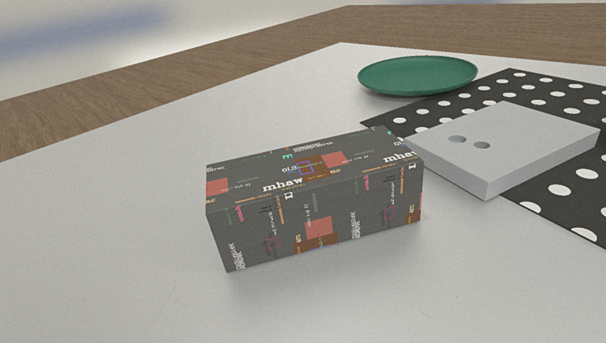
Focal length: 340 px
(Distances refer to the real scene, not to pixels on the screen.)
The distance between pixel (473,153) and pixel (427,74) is 29.9 centimetres.
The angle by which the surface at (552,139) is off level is 0 degrees.
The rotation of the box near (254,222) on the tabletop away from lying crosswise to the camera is 13 degrees.
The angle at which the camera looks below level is 32 degrees.
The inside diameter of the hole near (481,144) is 1.5 centimetres.
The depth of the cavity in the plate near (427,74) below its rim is 1.4 centimetres.
